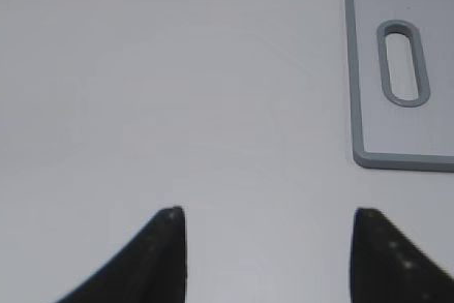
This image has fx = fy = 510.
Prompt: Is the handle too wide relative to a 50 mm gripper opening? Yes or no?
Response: no

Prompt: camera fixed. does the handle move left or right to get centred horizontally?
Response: left

